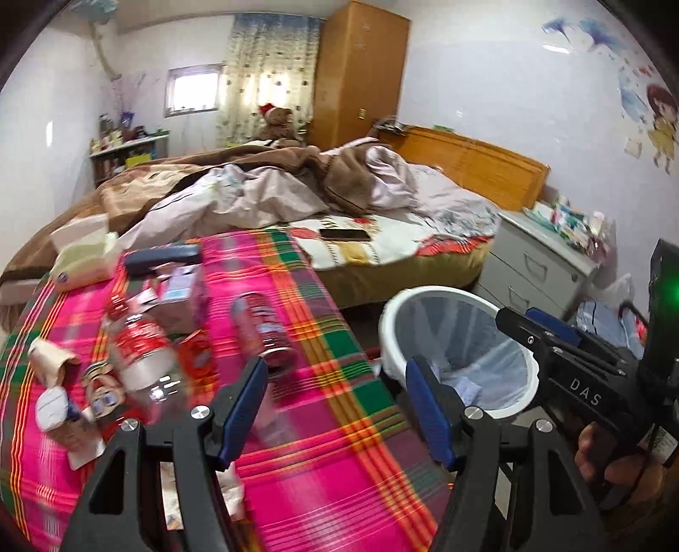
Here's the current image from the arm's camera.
depth check: the surface at <336, 398> vs the pink plaid cloth @ <323, 446>, which is farther
=> The surface at <336, 398>
depth check: the dark case @ <164, 257> vs the surface at <218, 192>, which is farther
=> The surface at <218, 192>
depth check: the red can @ <263, 331> vs the surface at <316, 104>, which is farther
=> The surface at <316, 104>
depth check: the surface at <434, 355> vs the surface at <206, 338>, which is farther
=> The surface at <434, 355>
depth check: the surface at <527, 217> vs the surface at <332, 87>, which is farther
=> The surface at <332, 87>
What's the as-the-crow-flies distance from the pink plaid cloth @ <323, 446> to the red can @ <263, 331>? (Unit: cm)
=> 11.3 cm
